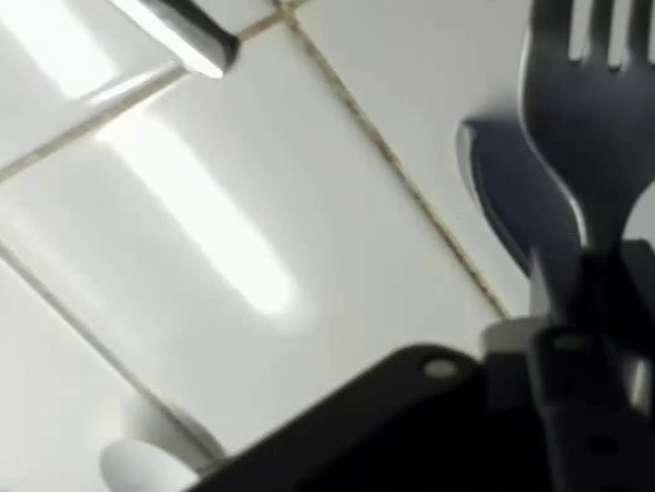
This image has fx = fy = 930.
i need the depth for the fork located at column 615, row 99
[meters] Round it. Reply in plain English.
Seen from the camera, the fork located at column 615, row 99 lies at a depth of 0.15 meters.
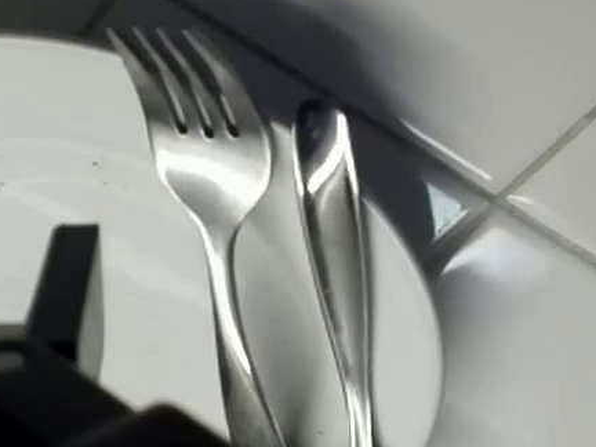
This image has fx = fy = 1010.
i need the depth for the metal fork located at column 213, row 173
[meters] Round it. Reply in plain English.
Seen from the camera, the metal fork located at column 213, row 173 lies at a depth of 0.23 meters.
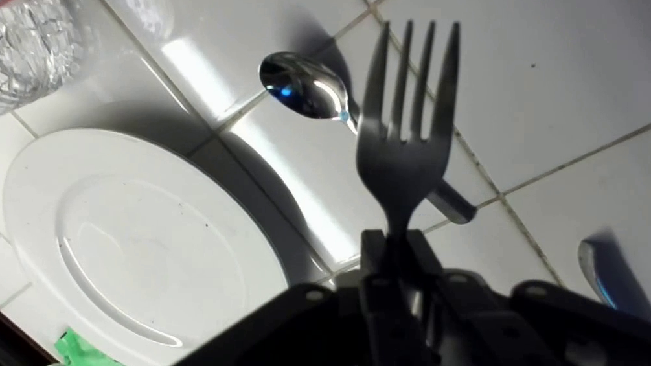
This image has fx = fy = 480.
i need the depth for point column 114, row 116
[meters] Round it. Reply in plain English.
Seen from the camera, point column 114, row 116 lies at a depth of 0.28 meters.
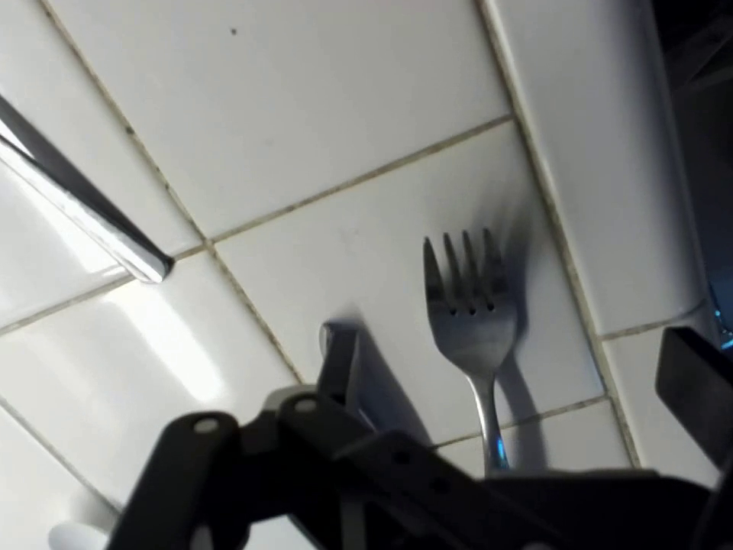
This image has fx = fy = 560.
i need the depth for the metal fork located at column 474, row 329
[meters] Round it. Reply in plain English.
Seen from the camera, the metal fork located at column 474, row 329 lies at a depth of 0.17 meters.
